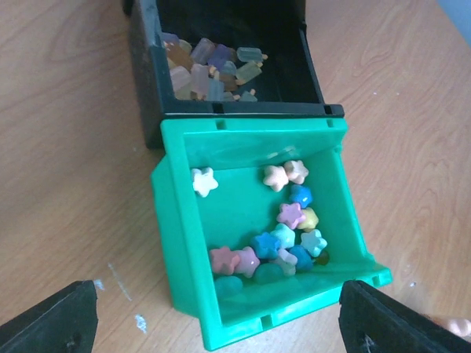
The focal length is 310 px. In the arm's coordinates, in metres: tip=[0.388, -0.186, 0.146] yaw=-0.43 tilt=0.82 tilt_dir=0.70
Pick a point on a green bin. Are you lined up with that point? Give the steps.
Green bin: at (239, 209)
Going straight down, the gripper lands at: (139, 290)
Gap right in the picture ~ 0.078 m
Gap up in the picture ~ 0.064 m
Picture right, in the arm's axes = (cos(yaw), sin(yaw)) = (cos(-0.43), sin(-0.43)) = (0.909, -0.417)
Picture up, in the arm's axes = (-sin(yaw), cos(yaw)) = (0.417, 0.909)
Move = gap right * picture right + gap up * picture up = 0.078 * (0.909, -0.417) + 0.064 * (0.417, 0.909) = (0.098, 0.026) m
New position = tip + move = (0.388, -0.186) + (0.098, 0.026) = (0.486, -0.160) m
Length of the move = sqrt(0.098**2 + 0.026**2) = 0.101 m
Lined up (within 0.02 m)? 0.101 >= 0.02, so no
